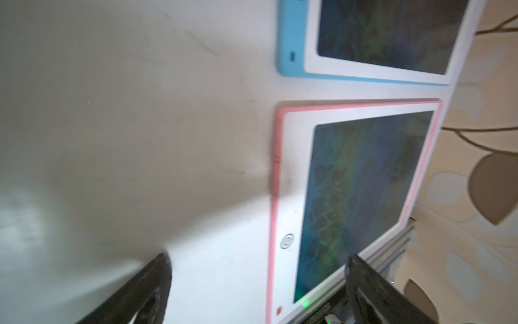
The pink-edged writing tablet at 364,196 lies to the gripper's right.
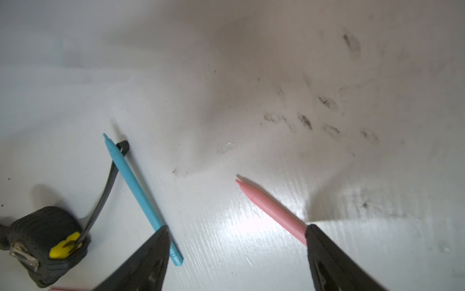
The blue stylus at 136,186 lies to the gripper's left.
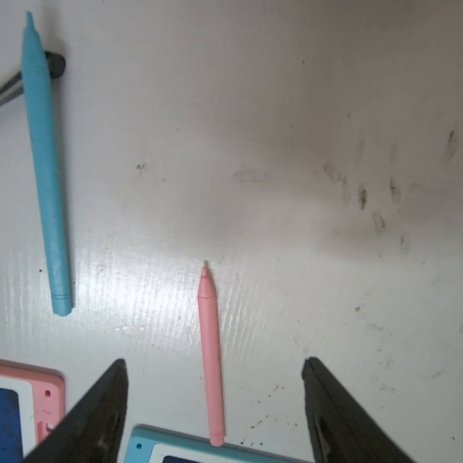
The mostly cut-off blue tablet at 147,438 lies to the gripper's left.
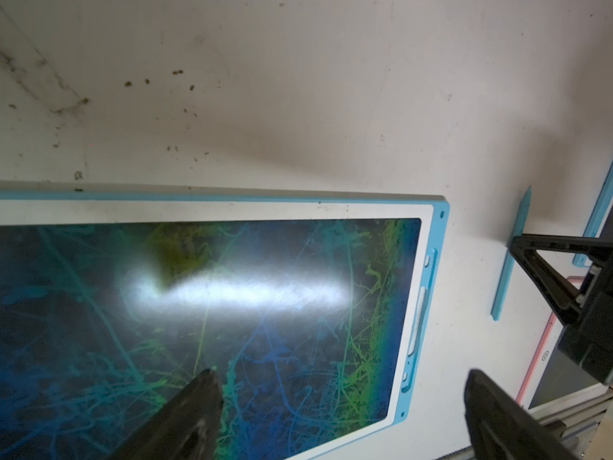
The blue-framed writing tablet at 250,284 lies to the gripper's left.
